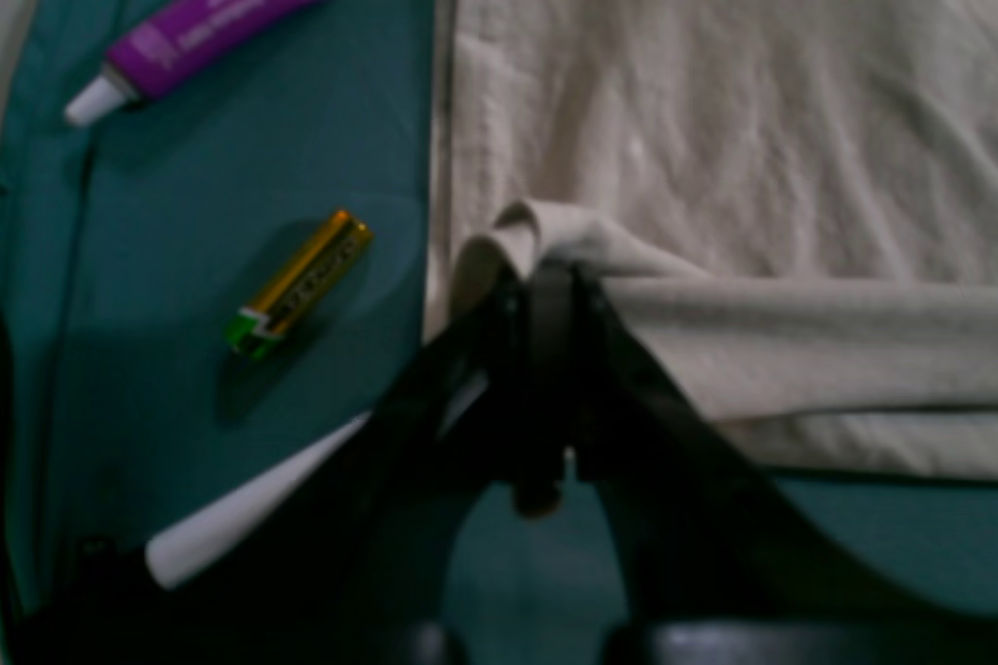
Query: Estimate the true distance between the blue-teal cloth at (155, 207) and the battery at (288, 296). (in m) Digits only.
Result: 0.05
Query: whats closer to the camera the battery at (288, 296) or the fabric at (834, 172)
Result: battery
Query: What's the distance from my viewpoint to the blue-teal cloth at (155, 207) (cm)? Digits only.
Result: 15
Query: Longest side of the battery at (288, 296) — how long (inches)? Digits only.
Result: 2
